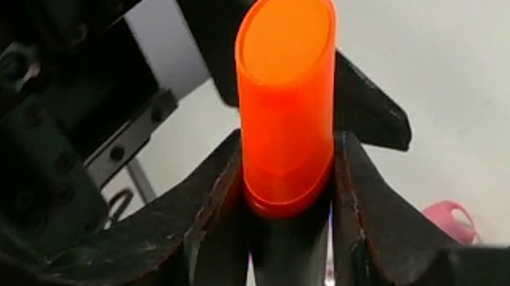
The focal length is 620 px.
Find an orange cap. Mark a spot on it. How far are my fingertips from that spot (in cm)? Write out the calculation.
Where the fingertips would meet: pixel (291, 147), depth ≈ 14.9 cm
Orange cap: pixel (287, 41), depth ≈ 10.2 cm
Forward = object depth - fingertip depth = 10.2 - 14.9 = -4.7 cm
Right of the fingertips ≈ 0.1 cm
Down from the fingertips ≈ -2.3 cm
Total distance = √(forward² + right² + down²) = √((-4.7)² + 0.1² + (-2.3)²) = 5.2 cm
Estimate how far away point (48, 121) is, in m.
0.175
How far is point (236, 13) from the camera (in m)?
0.189
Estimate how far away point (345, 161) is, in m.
0.120
